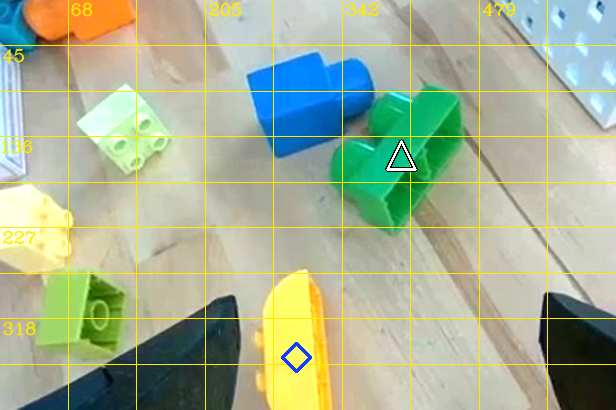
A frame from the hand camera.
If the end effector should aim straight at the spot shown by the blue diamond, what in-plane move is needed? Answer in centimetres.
left: 3.2; down: 5.6
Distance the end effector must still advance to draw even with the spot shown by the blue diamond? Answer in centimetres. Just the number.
7.3
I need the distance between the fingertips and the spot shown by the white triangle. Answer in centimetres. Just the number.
13.0
